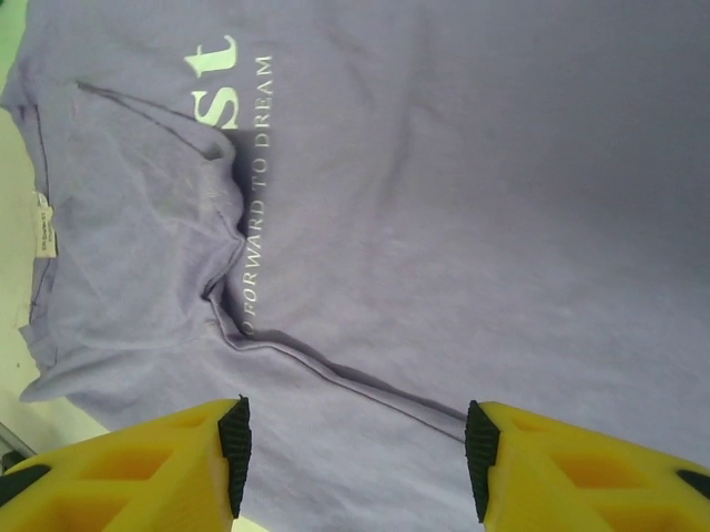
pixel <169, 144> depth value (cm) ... 25.4
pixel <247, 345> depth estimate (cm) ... 23.1
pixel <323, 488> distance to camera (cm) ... 21.3
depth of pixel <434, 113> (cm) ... 16.5
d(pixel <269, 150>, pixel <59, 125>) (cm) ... 21.7
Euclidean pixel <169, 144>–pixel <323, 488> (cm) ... 20.7
